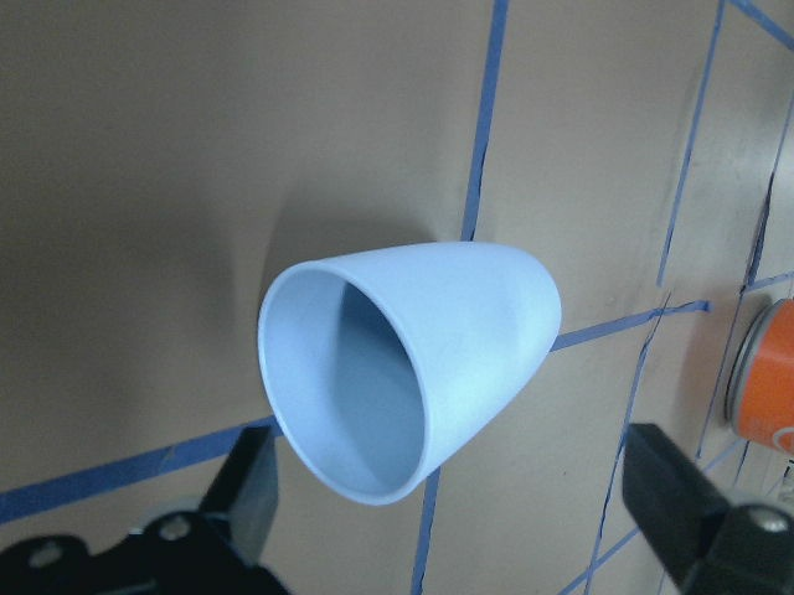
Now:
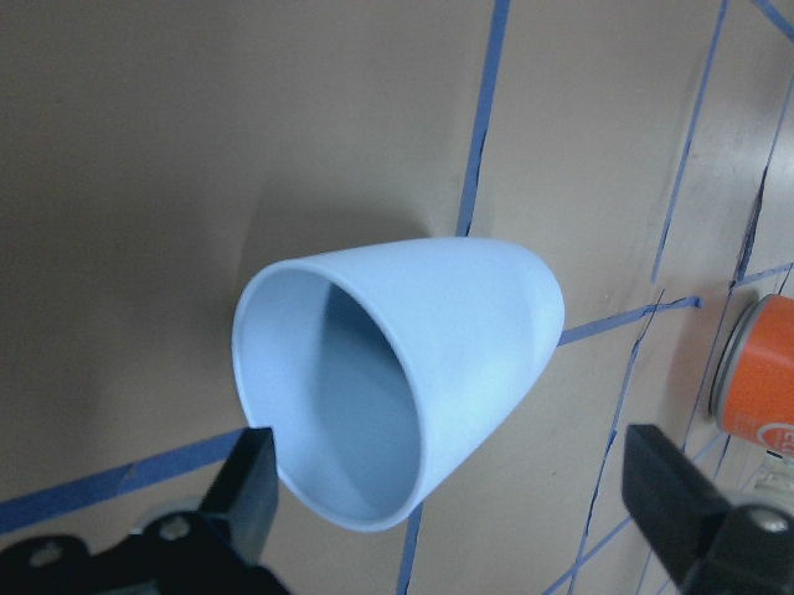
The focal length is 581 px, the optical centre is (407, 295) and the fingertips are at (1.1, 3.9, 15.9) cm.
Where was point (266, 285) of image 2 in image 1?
[287, 285]
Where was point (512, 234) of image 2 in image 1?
[515, 241]
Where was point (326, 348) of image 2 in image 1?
[342, 343]
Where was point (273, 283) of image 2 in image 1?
[294, 283]
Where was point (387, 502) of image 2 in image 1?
[396, 478]
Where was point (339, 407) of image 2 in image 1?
[353, 395]
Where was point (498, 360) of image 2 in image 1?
[497, 351]
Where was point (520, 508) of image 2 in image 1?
[532, 506]
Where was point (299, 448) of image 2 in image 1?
[318, 432]
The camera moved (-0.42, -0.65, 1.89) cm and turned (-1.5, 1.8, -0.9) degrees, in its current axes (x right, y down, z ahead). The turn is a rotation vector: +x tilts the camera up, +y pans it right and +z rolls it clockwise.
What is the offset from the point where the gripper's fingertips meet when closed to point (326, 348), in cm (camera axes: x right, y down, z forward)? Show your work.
In image 1: (342, 343)
Lens distortion: small, but the parallax is too slight for a reliable depth
Depth by eye ≈ 20.3 cm
Right of the camera = (x - centre x) × depth / focal length = (326 - 407) × 20.3 / 581 = -2.8 cm
Down from the camera = (y - centre y) × depth / focal length = (348 - 295) × 20.3 / 581 = 1.9 cm
From the fingertips = (right, down, depth) - fingertips = (-2.8, 1.9, 20.3) - (1.1, 3.9, 15.9) = (-3.9, -2.0, 4.4) cm
Would closing now pinch that exact spot? no
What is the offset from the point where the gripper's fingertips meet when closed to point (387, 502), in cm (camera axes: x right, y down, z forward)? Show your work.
In image 1: (396, 478)
Lens distortion: small
With the camera's turn undone = (396, 478) rotated by (1.5, -1.8, 0.9) degrees = (375, 461)
Parallax in y = 461 - 502 = -41 px
Pixels from centre = 461 - 295 = 166 px
Depth = (focal length × move down - pixels from centre × move ahead) / parallax = (581 × (-0.65) - 166 × 1.89) / (-41) = (-377.65 - 313.74) / (-41) = -691.39 / (-41) = 16.9 cm
Right of the camera = (x - centre x) × depth / focal length = (387 - 407) × 16.9 / 581 = -0.6 cm
Down from the camera = (y - centre y) × depth / focal length = (502 - 295) × 16.9 / 581 = 6.0 cm
From the fingertips = (right, down, depth) - fingertips = (-0.6, 6.0, 16.9) - (1.1, 3.9, 15.9) = (-1.7, 2.1, 1.0) cm
Would closing now pinch that exact spot? no
